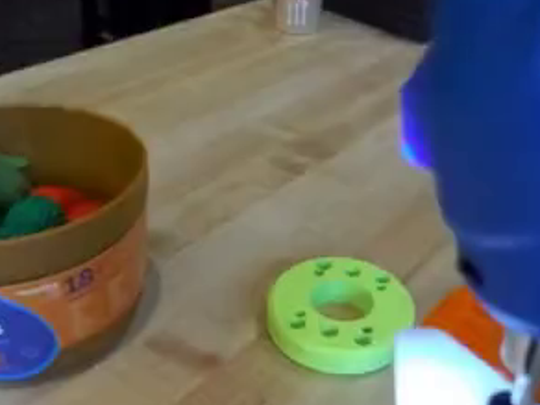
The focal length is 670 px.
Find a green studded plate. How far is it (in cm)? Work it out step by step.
Location: (337, 302)
Edges: (267, 316), (413, 316)
Size in the image = 413 - 267 = 146 px
True size ≈ 8.6 cm
Depth = focal length · true size / size in the image = 670 · 8.6 / 146 = 39.5 cm
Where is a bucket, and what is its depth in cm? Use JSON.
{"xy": [17, 304], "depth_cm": 30.7}
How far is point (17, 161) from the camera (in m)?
0.395
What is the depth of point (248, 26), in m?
0.823
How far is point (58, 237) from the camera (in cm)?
29.8
